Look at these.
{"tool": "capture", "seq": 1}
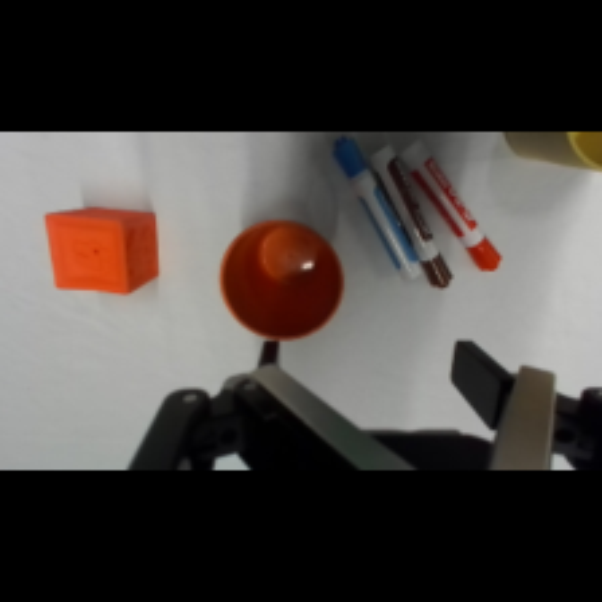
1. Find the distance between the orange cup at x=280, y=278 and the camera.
28.8 cm
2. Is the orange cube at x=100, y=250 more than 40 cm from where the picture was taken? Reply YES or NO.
NO
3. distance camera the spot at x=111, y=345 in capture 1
31.8 cm
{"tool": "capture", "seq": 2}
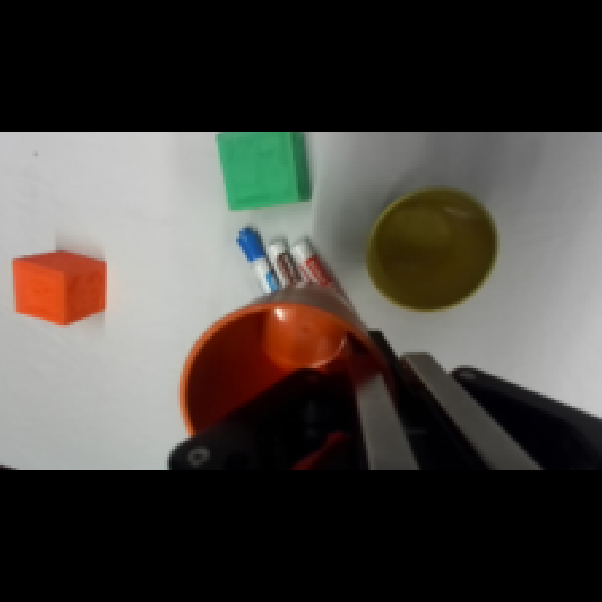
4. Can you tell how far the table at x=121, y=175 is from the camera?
31.3 cm
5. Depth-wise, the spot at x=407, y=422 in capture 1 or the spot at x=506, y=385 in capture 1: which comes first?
The spot at x=506, y=385 in capture 1
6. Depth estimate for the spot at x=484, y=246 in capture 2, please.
21.7 cm
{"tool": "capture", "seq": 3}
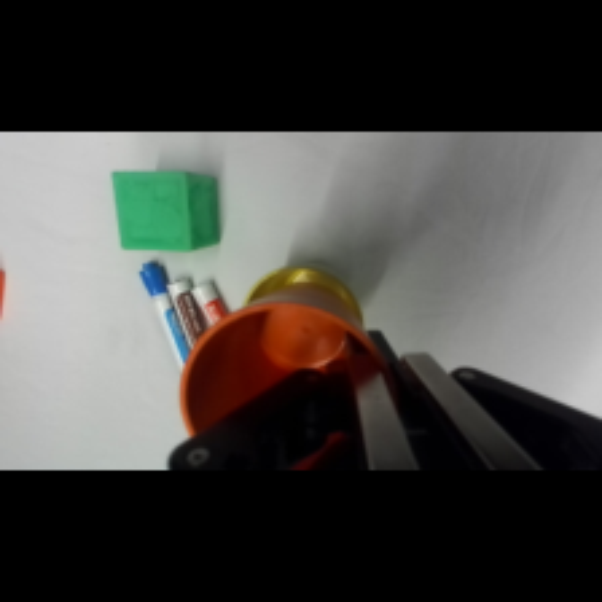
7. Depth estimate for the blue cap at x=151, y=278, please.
28.4 cm
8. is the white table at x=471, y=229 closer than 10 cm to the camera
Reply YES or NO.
NO
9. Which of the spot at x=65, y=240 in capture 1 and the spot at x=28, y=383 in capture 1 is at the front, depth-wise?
The spot at x=65, y=240 in capture 1
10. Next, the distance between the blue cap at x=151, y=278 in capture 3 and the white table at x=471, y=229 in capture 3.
26.7 cm
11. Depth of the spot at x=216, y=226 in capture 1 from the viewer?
27.6 cm
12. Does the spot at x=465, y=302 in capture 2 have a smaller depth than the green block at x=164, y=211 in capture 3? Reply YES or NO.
NO
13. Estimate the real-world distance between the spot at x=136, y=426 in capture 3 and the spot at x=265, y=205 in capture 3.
26.9 cm
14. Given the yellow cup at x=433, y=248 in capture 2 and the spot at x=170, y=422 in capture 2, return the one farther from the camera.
The spot at x=170, y=422 in capture 2
